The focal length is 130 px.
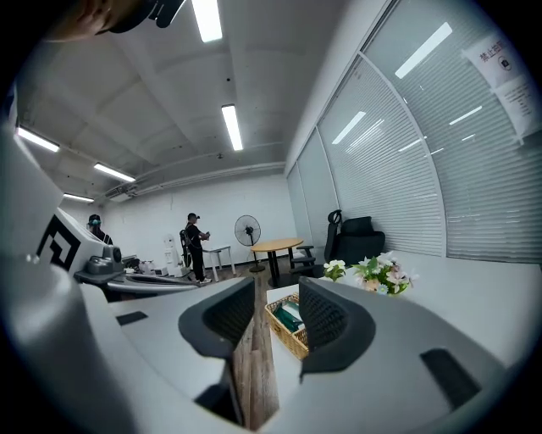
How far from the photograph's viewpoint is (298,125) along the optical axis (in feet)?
7.20

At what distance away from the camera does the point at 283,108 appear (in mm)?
2540

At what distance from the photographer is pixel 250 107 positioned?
237.5 centimetres

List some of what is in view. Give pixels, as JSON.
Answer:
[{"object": "box", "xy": [292, 330]}]

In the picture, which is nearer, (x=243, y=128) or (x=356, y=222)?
(x=356, y=222)

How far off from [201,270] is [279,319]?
3.13 meters

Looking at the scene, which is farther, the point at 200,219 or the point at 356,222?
the point at 200,219

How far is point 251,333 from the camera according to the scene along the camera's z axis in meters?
1.13

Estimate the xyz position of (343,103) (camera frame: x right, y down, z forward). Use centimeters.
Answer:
(73.5, -118.3, 100.4)

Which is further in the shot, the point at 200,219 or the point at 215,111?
the point at 200,219

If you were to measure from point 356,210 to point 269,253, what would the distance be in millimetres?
1530

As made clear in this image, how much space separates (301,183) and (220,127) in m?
2.60

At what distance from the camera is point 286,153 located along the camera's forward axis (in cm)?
334.3

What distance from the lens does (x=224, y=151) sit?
3240 mm

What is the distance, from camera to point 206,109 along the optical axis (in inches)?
87.35

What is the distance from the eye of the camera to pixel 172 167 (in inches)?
133.72

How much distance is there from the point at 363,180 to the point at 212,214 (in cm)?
376.5

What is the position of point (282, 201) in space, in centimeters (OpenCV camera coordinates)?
(25.2, -42.5, 387.2)
